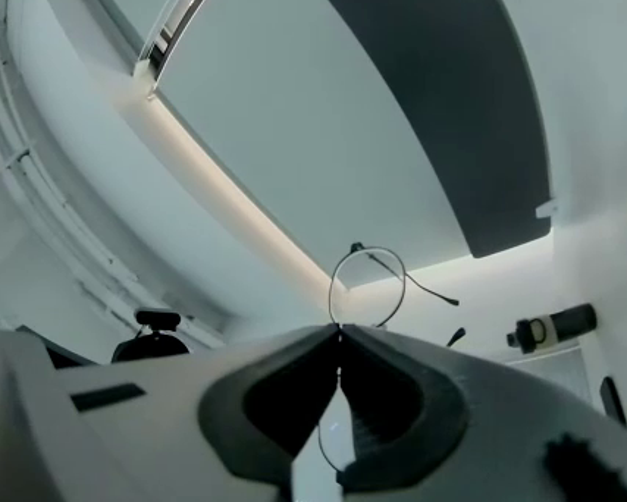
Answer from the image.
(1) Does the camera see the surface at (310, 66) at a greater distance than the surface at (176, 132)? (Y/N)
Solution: N
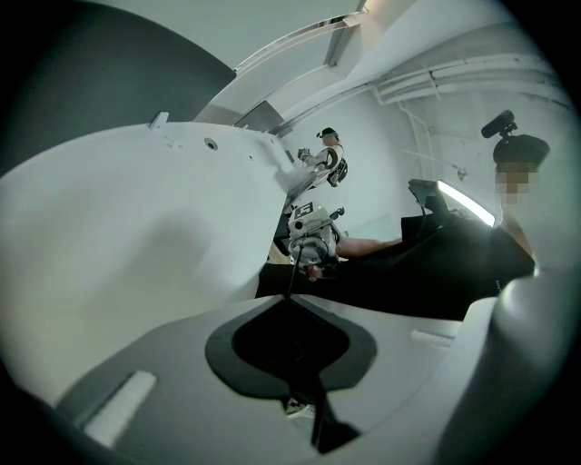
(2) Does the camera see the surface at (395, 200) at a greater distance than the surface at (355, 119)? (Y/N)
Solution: Y
